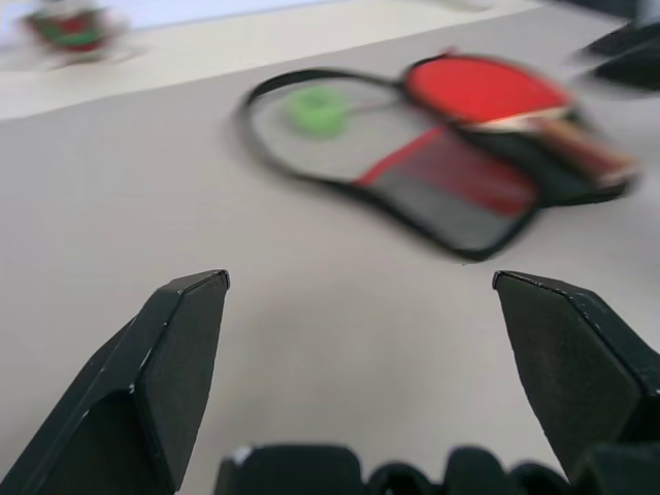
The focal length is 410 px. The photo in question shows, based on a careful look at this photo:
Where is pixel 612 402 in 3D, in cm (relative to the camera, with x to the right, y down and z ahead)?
(4.4, 2.4, 6.3)

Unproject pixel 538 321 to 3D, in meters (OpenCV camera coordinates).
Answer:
(0.044, 0.015, 0.085)

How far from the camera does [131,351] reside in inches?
2.49

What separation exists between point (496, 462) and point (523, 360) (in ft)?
0.122

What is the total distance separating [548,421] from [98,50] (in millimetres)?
604

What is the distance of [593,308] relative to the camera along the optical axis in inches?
2.89

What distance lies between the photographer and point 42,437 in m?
0.054

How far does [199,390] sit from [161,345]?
2.0cm

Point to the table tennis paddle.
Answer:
(485, 91)

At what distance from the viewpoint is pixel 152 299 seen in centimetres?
7.5

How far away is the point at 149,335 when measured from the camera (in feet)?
0.216

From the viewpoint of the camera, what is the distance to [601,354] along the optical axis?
0.216ft

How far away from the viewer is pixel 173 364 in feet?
0.224

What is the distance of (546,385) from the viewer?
8.1 cm

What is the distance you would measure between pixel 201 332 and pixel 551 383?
0.231 ft
